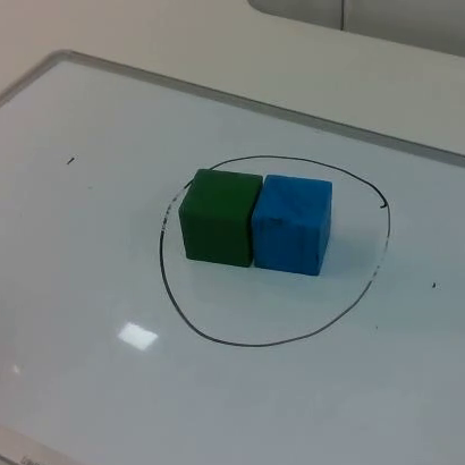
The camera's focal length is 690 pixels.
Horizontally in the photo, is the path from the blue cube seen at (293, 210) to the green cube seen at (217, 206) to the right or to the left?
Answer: Left
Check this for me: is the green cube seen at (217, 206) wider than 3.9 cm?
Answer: Yes
